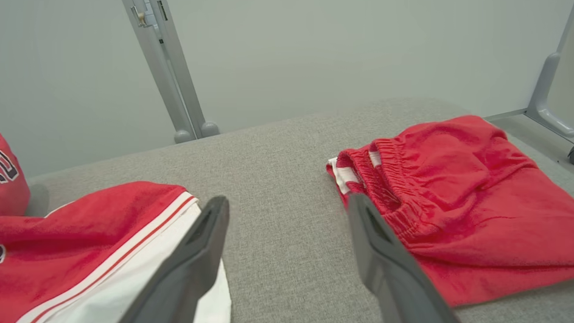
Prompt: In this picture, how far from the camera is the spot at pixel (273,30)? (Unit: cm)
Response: 64.1

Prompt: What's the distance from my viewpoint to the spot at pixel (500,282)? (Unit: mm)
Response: 177

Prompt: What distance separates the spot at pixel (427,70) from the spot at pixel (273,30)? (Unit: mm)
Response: 402

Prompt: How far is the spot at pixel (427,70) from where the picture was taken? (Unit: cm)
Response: 76.7

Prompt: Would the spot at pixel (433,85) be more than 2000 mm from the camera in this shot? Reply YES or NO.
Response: NO.

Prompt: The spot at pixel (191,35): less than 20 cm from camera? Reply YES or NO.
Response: NO.

